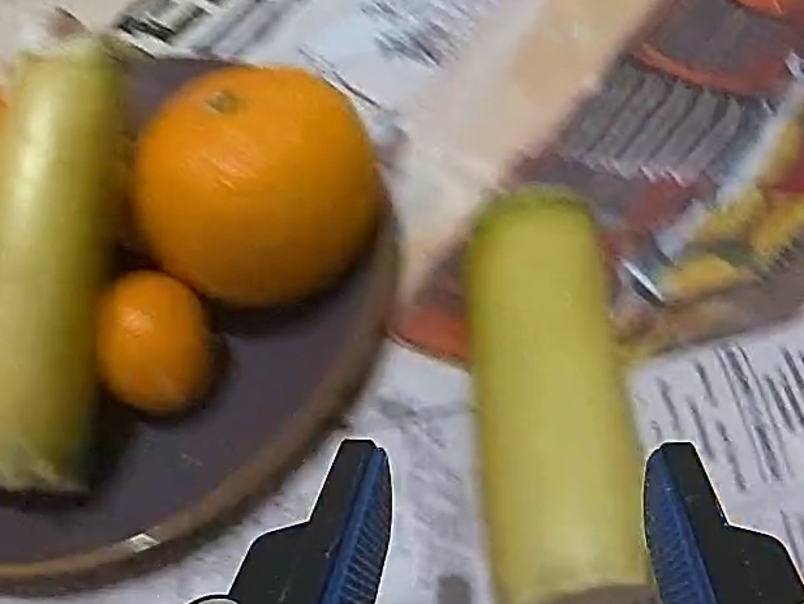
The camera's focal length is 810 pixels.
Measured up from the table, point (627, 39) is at 0.0 in.
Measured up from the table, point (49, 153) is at 2.6 in.
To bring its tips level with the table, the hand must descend 2.2 in.
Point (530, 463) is 1.0 in above the table.
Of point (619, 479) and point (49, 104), point (49, 104) is higher.
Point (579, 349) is 1.0 in above the table.
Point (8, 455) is 1.5 in above the table.
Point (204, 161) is 2.0 in above the table.
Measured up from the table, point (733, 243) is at 0.0 in.
